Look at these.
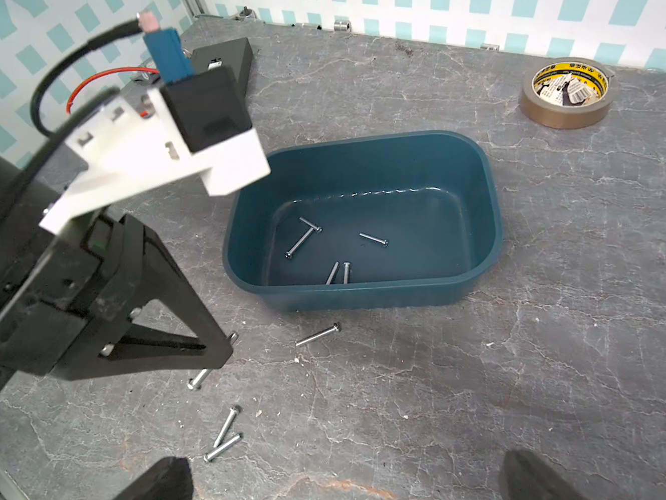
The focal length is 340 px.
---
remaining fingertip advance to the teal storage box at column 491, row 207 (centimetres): 22.3
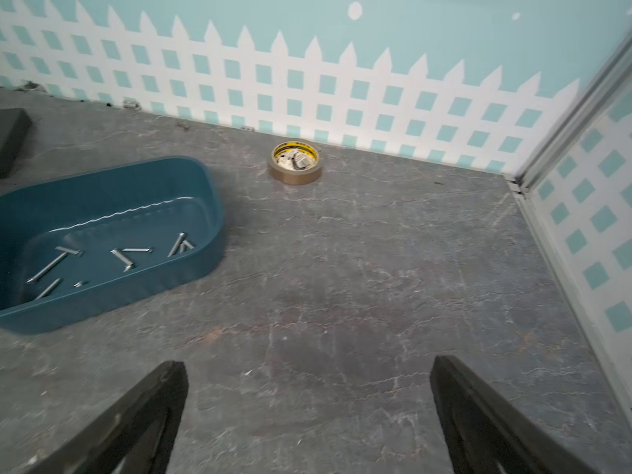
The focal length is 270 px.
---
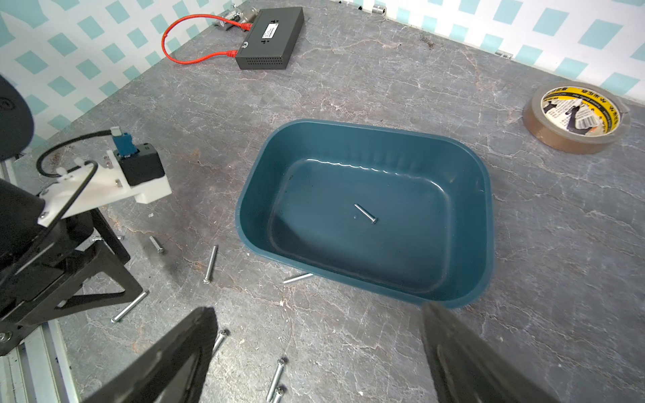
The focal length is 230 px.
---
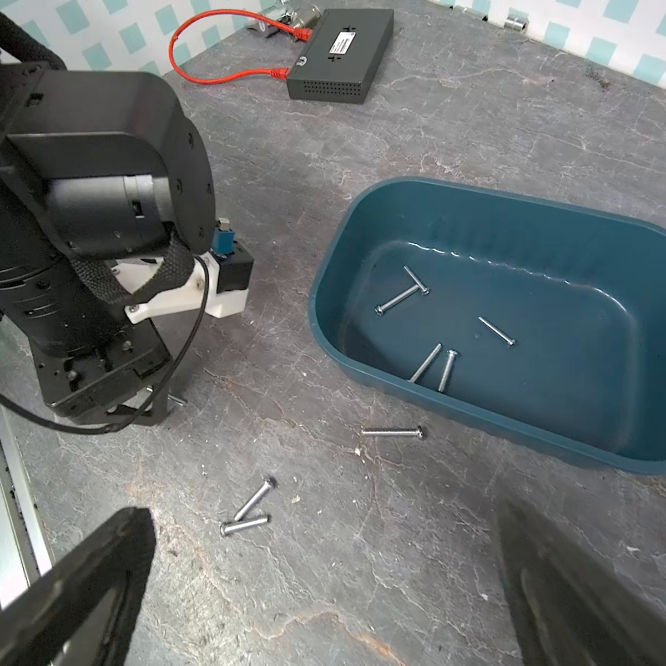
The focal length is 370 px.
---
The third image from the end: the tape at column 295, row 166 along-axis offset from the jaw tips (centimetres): 38.6
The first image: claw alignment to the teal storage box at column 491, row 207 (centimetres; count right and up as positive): 12.2, 1.8
